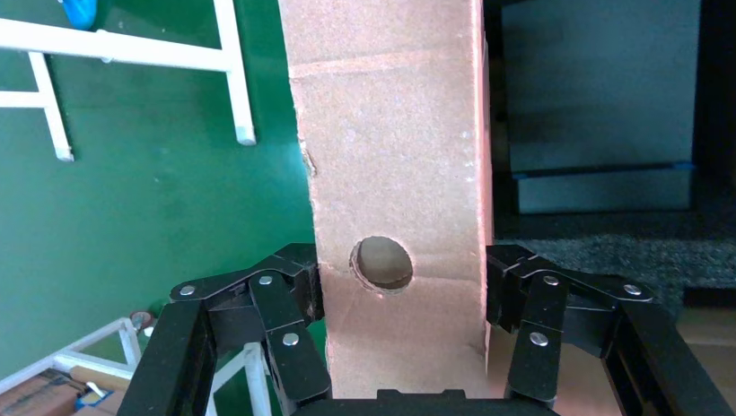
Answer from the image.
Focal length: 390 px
What's the extra depth of the spot at pixel (116, 25) beyond the spot at pixel (599, 173)? I need it in m. Return JSON.
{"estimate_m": 1.00}
Find the depth of the spot at pixel (697, 117). I need it in m. Return JSON.
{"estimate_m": 0.45}
Which one's nearer, the spot at pixel (85, 268) or the spot at pixel (576, 247)? Return JSON.
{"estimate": "spot at pixel (576, 247)"}
Please give distance of the spot at pixel (5, 324) from the spot at pixel (116, 25). I need it in m. Return JSON.
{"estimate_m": 2.23}
Which is the far one, the spot at pixel (5, 324) or the spot at pixel (51, 176)? Return JSON.
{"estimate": "spot at pixel (5, 324)"}
